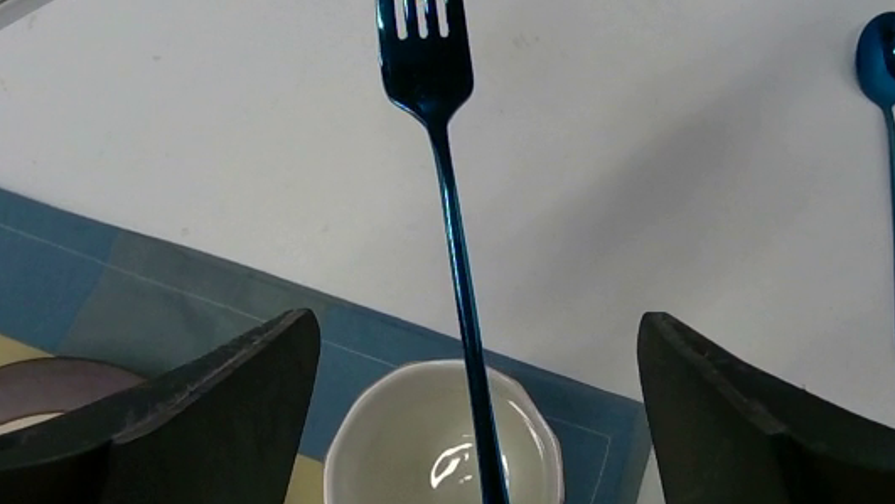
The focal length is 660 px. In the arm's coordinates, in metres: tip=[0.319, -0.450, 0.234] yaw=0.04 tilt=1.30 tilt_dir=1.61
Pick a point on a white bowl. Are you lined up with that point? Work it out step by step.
White bowl: at (401, 474)
Spot straight below the gripper: (492, 443)
Gap right in the picture ≈ -0.034 m
Gap up in the picture ≈ -0.022 m
Picture right, in the arm's axes = (cos(yaw), sin(yaw)) = (cos(0.04), sin(0.04)) = (0.999, 0.040)
Picture up, in the arm's axes = (-sin(yaw), cos(yaw)) = (-0.040, 0.999)
Move = gap right · picture right + gap up · picture up = -0.034 · (0.999, 0.040) + (-0.022) · (-0.040, 0.999) = (-0.033, -0.023) m
Target = tip + move = (0.319, -0.450) + (-0.033, -0.023) = (0.286, -0.473) m
Distance to move = √((-0.033)² + (-0.023)²) = 0.040 m
Lined up (within 0.02 m)? 0.040 ≥ 0.02, so no
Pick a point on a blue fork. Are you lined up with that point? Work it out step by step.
Blue fork: at (428, 83)
Spot straight below the gripper: (492, 443)
Gap right in the picture ≈ -0.013 m
Gap up in the picture ≈ 0.061 m
Picture right, in the arm's axes = (cos(yaw), sin(yaw)) = (cos(0.04), sin(0.04)) = (0.999, 0.040)
Picture up, in the arm's axes = (-sin(yaw), cos(yaw)) = (-0.040, 0.999)
Move = gap right · picture right + gap up · picture up = -0.013 · (0.999, 0.040) + 0.061 · (-0.040, 0.999) = (-0.015, 0.060) m
Target = tip + move = (0.319, -0.450) + (-0.015, 0.060) = (0.304, -0.390) m
Distance to move = √((-0.015)² + 0.060²) = 0.062 m
Lined up (within 0.02 m)? 0.062 ≥ 0.02, so no
